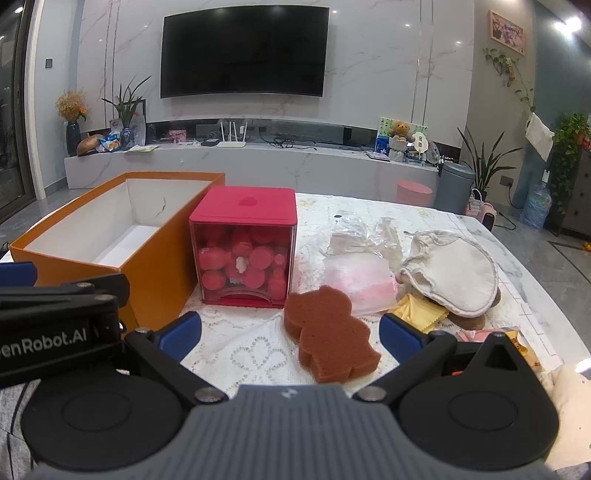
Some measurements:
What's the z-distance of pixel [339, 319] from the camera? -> 28.0 cm
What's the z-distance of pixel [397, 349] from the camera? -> 10.8 cm
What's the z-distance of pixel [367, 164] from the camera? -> 168.4 cm
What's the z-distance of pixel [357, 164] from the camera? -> 169.2 cm
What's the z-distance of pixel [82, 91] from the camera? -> 162.8 cm
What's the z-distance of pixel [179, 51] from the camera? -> 145.4 cm
